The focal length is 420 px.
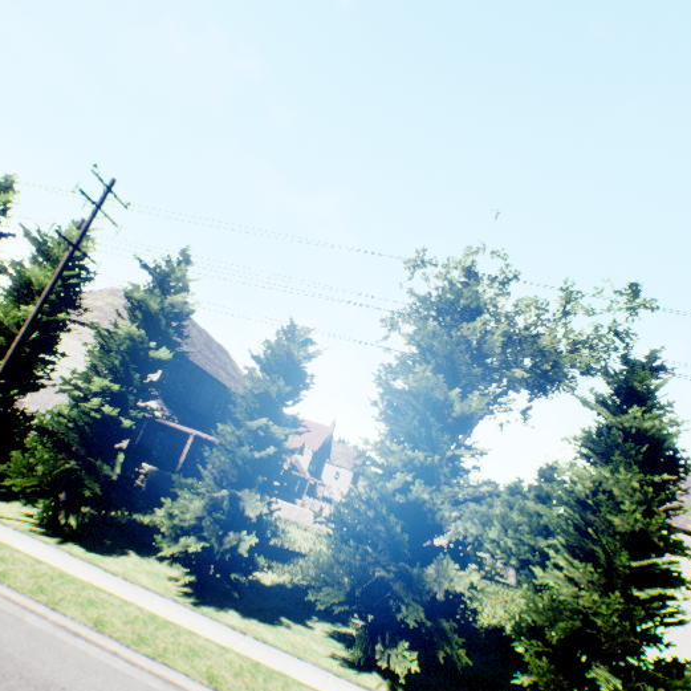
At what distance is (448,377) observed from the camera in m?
13.4

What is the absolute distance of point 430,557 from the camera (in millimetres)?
11838

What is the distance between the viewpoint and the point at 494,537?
56.1 m

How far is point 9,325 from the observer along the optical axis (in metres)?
16.3

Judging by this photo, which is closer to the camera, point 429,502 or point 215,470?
point 429,502

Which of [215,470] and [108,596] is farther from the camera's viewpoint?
[215,470]

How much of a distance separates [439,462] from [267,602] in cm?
753

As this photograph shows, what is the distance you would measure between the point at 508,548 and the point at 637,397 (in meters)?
40.6

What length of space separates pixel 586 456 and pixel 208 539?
11.5m

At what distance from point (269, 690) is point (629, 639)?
8308 mm

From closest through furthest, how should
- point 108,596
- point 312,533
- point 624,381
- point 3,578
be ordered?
point 3,578
point 108,596
point 624,381
point 312,533

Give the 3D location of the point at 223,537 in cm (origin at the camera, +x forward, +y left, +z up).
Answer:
(1217, 358, -569)

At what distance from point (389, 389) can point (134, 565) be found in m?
9.66

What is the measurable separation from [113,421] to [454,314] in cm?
1193

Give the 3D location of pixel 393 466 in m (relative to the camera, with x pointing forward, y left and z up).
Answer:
(12.49, -1.41, -3.64)

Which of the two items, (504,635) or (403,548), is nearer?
(403,548)

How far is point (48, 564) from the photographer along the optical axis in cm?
1048

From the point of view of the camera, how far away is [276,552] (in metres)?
18.8

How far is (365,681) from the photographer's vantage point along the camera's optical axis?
10268mm

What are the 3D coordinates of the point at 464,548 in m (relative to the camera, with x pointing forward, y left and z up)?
(11.70, -3.34, -5.73)

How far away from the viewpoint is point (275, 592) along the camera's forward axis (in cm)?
1478

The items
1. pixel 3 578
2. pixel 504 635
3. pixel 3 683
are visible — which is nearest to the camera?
pixel 3 683

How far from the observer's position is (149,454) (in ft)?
49.9
